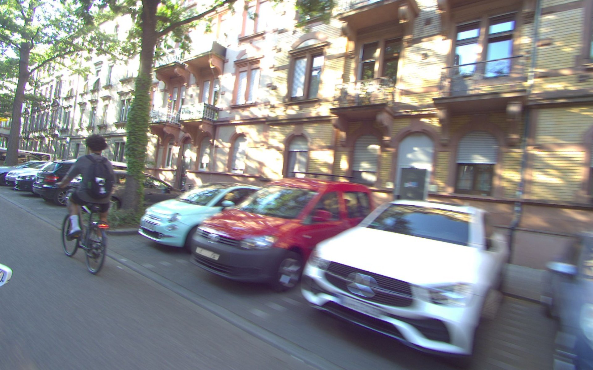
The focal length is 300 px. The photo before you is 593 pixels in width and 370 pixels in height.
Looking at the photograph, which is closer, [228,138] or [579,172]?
[579,172]

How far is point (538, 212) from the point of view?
847 cm

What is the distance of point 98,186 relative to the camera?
434cm

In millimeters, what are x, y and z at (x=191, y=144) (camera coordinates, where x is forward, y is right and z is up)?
(18915, -6623, 2928)

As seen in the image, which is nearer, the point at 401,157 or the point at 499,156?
the point at 499,156

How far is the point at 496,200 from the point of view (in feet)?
30.1

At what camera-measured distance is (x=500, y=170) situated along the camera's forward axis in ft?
30.3

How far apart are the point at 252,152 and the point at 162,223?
32.2 feet

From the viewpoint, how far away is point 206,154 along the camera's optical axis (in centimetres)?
1842

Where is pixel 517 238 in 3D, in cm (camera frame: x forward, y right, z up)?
(865, 623, -123)

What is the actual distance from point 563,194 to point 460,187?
8.93 feet

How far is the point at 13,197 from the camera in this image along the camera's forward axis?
11882 mm

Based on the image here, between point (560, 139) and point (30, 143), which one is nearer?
point (560, 139)

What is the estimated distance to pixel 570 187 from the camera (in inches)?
319

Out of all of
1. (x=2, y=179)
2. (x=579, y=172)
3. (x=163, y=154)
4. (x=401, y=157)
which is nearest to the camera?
(x=579, y=172)

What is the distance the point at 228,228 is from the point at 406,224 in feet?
9.97

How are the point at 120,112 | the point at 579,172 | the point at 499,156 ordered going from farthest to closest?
1. the point at 120,112
2. the point at 499,156
3. the point at 579,172

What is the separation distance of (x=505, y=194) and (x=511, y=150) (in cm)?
129

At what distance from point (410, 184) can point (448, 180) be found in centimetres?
130

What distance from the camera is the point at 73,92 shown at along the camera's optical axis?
32766 mm

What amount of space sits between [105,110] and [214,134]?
17106 millimetres

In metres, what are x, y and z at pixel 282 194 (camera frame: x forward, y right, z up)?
(6.70, -0.34, -0.03)

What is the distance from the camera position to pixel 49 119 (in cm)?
3746
